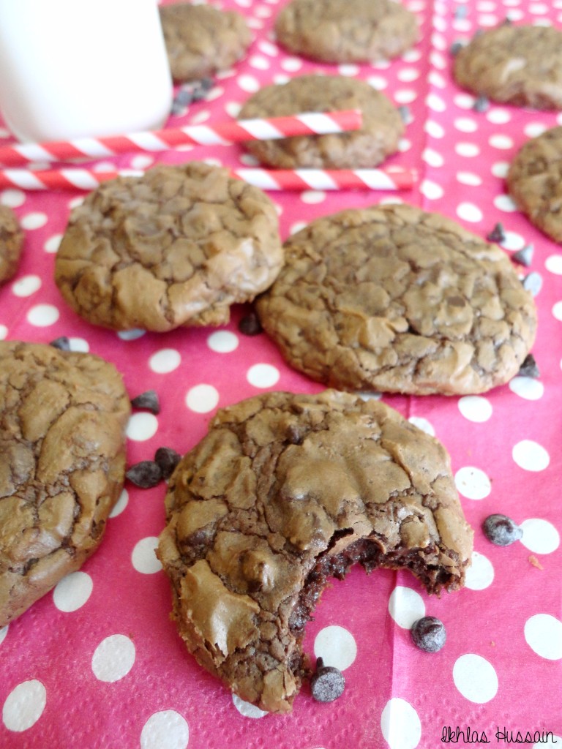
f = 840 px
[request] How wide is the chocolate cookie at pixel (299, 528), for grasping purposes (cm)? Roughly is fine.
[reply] Roughly 7 cm.
